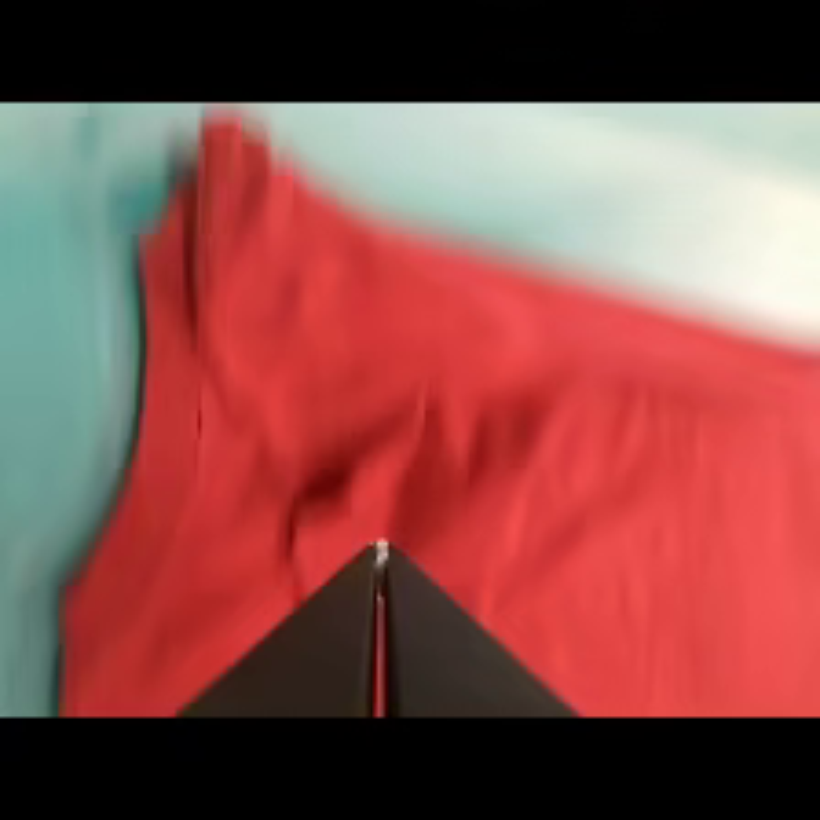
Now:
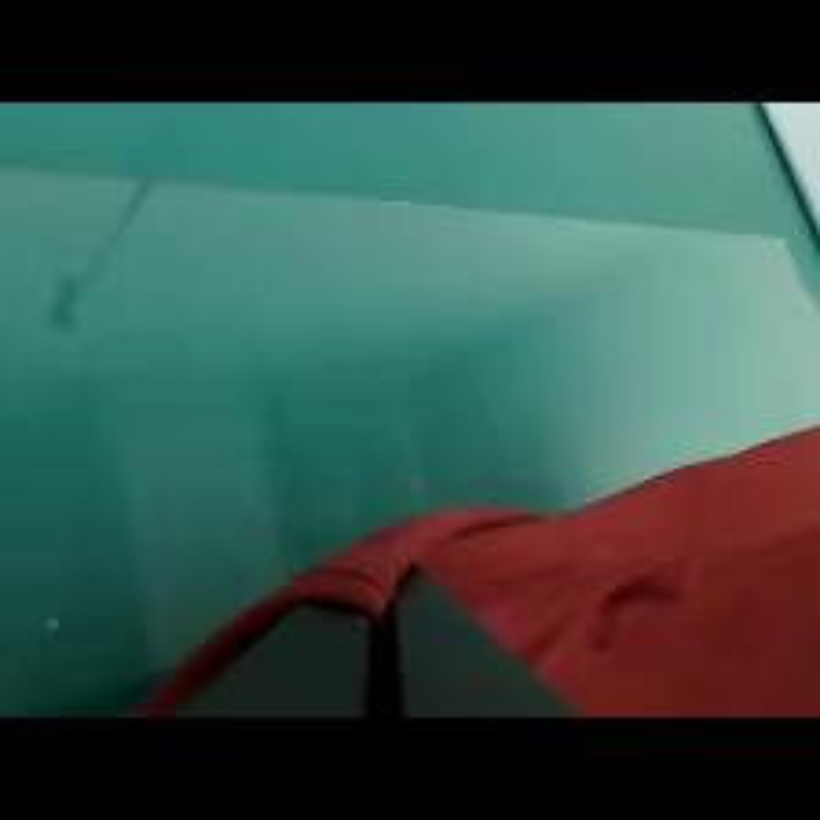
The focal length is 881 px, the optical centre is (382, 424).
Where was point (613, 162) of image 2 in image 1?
out of view
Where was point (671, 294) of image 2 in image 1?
out of view
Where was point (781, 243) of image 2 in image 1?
out of view
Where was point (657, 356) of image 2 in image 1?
out of view
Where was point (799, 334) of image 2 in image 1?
out of view
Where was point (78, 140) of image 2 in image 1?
out of view
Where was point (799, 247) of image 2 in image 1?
out of view
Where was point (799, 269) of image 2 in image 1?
out of view
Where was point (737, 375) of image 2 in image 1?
out of view
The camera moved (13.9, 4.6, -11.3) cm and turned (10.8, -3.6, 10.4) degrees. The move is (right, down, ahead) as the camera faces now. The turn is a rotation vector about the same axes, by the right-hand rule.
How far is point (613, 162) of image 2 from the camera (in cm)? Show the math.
In image 1: out of view, so can't triangulate
Depth ≈ 89.4 cm
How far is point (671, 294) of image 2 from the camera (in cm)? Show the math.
In image 1: out of view, so can't triangulate
Depth ≈ 84.2 cm
